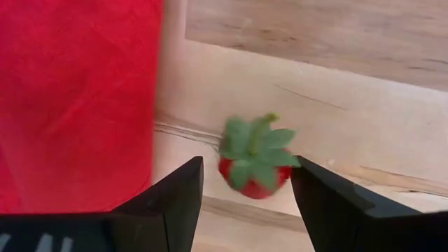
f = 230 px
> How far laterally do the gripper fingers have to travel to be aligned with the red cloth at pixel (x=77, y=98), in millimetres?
68 mm left
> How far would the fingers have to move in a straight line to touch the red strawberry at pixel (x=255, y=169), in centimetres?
0.5 cm
